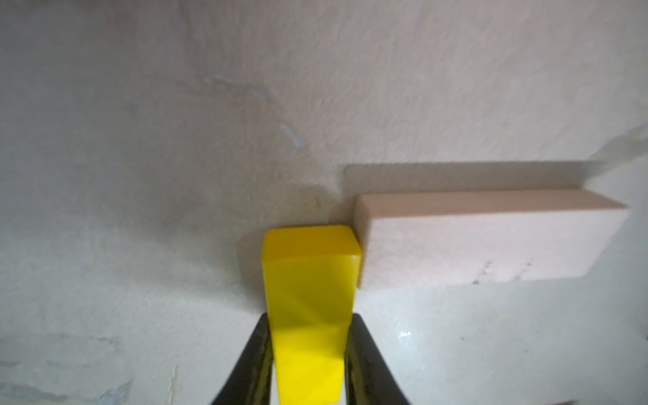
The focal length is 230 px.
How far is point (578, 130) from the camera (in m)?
0.070
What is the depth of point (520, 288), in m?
0.104
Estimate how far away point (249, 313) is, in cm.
9.8
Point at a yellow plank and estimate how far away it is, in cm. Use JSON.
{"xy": [311, 258], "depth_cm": 6.7}
